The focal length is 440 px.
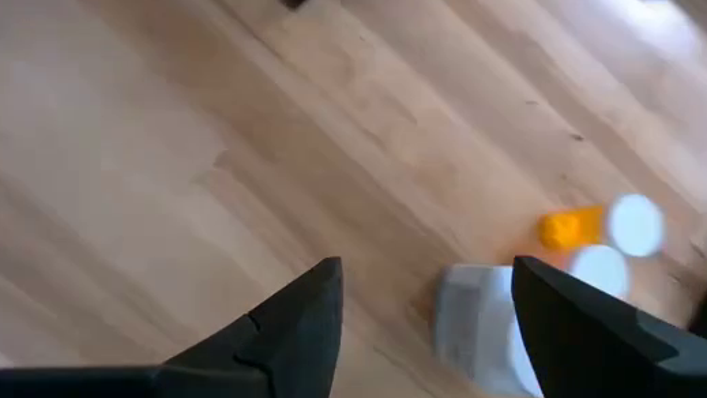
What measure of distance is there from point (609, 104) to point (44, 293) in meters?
0.304

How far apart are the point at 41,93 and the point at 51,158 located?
0.031 meters

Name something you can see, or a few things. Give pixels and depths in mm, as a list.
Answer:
- white bottle (495, 314): 160 mm

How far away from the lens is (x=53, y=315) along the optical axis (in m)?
0.202

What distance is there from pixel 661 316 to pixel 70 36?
1.119ft

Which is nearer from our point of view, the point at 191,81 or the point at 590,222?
the point at 590,222

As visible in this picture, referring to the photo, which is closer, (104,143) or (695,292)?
(104,143)

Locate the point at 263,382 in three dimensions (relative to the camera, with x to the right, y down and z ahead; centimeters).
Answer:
(-1.1, 2.4, 5.8)

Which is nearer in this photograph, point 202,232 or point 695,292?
point 202,232

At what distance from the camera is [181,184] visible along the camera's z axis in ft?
0.702

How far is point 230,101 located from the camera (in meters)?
0.221

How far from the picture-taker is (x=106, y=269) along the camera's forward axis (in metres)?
0.206

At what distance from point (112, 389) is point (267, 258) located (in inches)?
7.08

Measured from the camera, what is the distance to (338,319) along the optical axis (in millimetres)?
98

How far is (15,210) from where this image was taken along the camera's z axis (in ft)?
0.672

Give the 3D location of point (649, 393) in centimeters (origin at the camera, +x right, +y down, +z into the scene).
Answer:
(3.9, 2.6, 5.5)

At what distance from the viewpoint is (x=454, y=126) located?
0.765 feet

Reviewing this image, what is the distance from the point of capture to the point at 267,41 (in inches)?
8.93
